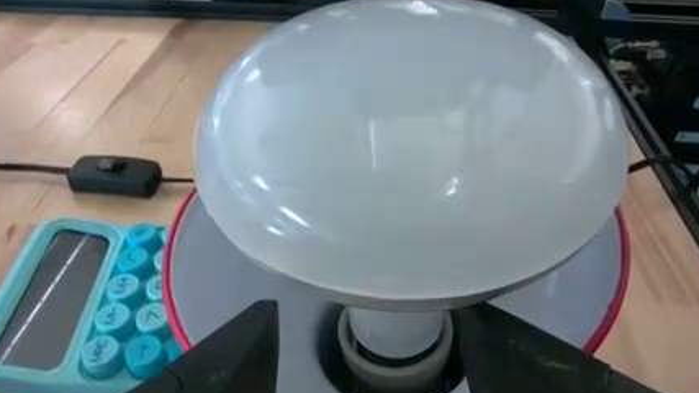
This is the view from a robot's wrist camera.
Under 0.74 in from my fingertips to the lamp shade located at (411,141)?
no

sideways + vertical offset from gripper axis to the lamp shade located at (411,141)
0.3 in to the right, 1.4 in up

